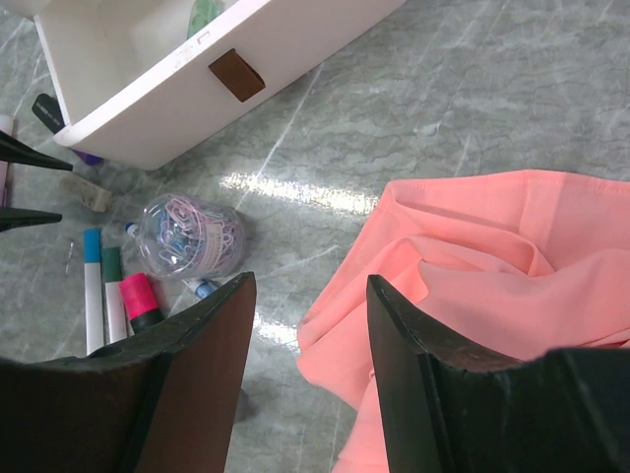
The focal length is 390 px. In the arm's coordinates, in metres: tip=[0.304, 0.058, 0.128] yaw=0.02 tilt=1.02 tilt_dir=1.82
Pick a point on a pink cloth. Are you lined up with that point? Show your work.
Pink cloth: at (492, 267)
Going straight down, the gripper lands at: (379, 279)
Offset right in the picture ~ 0.069 m
Offset up in the picture ~ 0.008 m
Picture right, in the arm's axes = (cos(yaw), sin(yaw)) = (cos(0.02), sin(0.02)) = (1.000, 0.020)
Picture up, in the arm's axes = (-sin(yaw), cos(yaw)) = (-0.020, 1.000)
Move = offset right * picture right + offset up * picture up = 0.069 * (1.000, 0.020) + 0.008 * (-0.020, 1.000) = (0.069, 0.009) m
New position = tip + move = (0.304, 0.058) + (0.069, 0.009) = (0.373, 0.067) m
Distance to move = sqrt(0.069**2 + 0.009**2) = 0.070 m
Lined up (within 0.02 m)? 0.070 >= 0.02, so no
